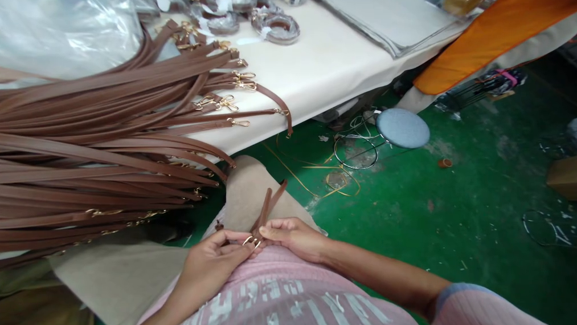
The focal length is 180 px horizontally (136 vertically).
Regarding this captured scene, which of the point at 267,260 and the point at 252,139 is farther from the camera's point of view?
the point at 252,139

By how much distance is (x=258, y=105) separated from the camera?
34.2cm

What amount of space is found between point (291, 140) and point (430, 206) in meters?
1.206

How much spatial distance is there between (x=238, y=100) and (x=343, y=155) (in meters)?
0.988

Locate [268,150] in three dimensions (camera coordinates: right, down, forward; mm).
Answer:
(-119, -100, 1125)

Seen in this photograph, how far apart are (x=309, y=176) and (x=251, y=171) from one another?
623mm

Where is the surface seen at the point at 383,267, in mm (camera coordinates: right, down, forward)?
(148, 215, 269)

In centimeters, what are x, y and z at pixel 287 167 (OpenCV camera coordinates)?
(-0.2, 3.7, 109.2)

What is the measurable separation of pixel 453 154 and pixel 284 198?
71.74 inches

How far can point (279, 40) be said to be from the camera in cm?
41.1

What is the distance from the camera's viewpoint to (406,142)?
30.96 inches

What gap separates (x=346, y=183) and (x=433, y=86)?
2.711 ft

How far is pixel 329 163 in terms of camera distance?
1164 millimetres

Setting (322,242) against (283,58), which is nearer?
(322,242)

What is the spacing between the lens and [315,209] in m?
1.054

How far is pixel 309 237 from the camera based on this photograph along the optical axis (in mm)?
288

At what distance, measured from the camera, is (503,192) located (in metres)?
1.542

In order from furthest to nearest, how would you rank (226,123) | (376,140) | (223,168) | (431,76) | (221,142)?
1. (376,140)
2. (431,76)
3. (223,168)
4. (221,142)
5. (226,123)

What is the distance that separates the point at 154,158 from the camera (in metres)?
0.292

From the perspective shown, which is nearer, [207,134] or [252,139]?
[207,134]

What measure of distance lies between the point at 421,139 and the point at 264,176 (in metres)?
0.794

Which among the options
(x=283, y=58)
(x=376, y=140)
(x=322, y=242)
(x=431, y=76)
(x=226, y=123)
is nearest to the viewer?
(x=322, y=242)

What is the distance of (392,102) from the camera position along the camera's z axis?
158.7 cm
